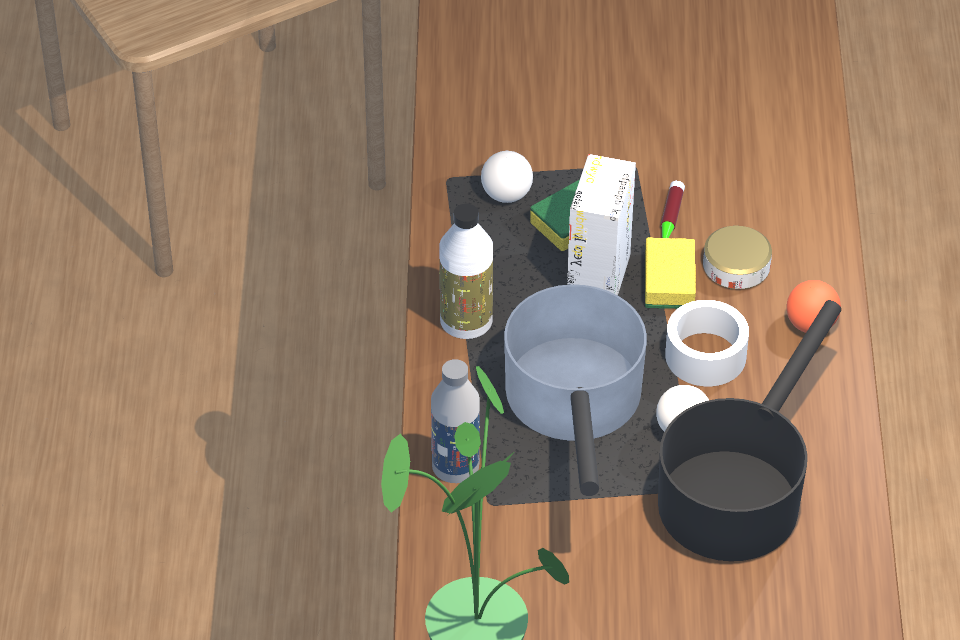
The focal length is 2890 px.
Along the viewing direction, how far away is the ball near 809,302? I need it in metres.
approximately 3.53 meters

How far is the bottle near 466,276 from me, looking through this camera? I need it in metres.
approximately 3.49 meters

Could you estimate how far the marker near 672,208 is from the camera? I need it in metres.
approximately 3.70 meters

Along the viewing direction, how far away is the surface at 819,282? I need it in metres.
approximately 3.55 meters

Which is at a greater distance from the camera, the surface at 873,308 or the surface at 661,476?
the surface at 873,308

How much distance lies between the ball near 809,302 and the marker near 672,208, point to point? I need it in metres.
approximately 0.26 meters

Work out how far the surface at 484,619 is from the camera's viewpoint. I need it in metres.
approximately 3.16 meters

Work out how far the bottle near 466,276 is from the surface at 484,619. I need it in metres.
approximately 0.50 meters

